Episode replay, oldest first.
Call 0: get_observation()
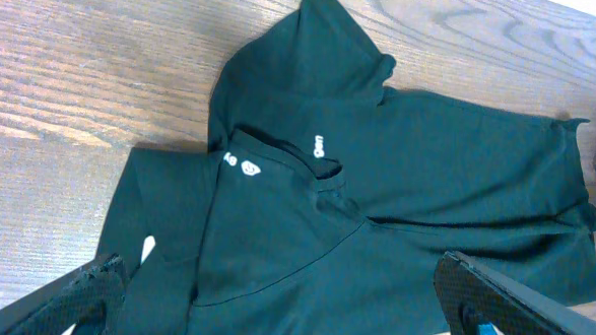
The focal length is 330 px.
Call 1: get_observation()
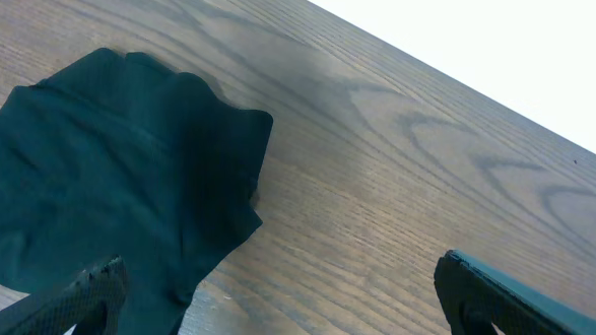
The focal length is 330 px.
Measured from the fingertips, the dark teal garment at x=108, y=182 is 190 mm away.
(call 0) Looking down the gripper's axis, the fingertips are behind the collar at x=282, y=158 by 237 mm.
